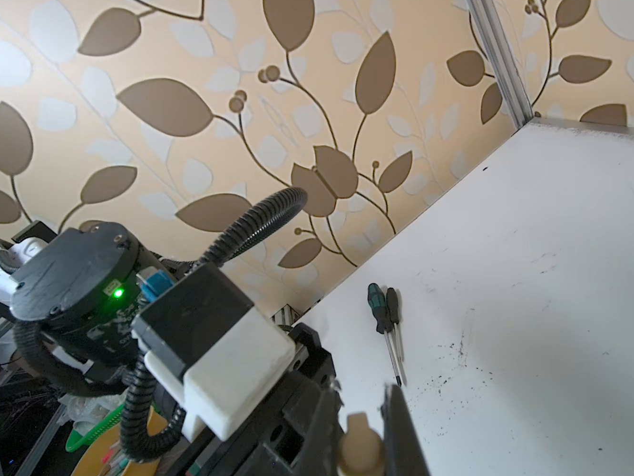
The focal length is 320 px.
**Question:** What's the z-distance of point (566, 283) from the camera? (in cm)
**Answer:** 38.5 centimetres

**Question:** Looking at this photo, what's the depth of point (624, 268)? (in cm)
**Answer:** 34.7 centimetres

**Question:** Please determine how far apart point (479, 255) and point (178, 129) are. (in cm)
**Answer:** 59.9 centimetres

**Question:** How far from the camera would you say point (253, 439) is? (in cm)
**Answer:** 15.9 centimetres

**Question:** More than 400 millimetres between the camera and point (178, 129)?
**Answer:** yes

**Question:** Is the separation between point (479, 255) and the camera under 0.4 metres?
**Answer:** no

